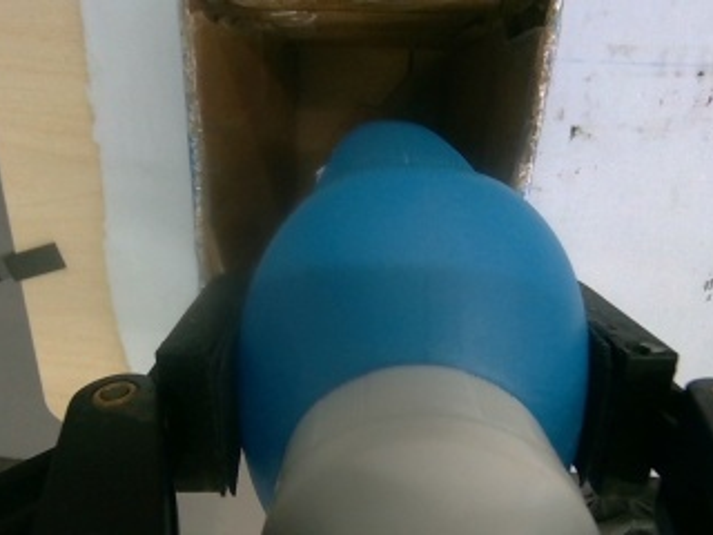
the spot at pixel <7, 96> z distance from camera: 31.8cm.
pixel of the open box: <237, 146>
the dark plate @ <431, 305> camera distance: No dark plate visible.
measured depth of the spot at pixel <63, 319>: 37.2cm.
